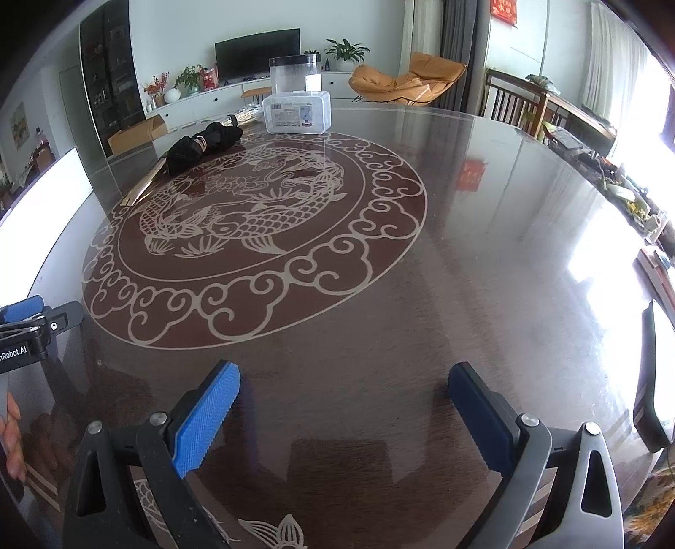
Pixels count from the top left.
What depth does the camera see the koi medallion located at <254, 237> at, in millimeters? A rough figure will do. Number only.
171

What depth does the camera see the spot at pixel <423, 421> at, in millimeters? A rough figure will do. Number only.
100

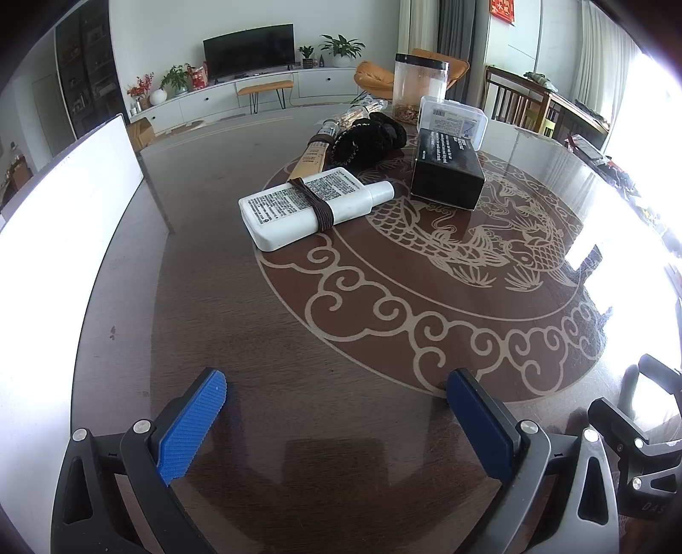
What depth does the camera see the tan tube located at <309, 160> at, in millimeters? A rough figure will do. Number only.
210

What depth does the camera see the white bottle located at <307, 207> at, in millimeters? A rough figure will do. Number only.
158

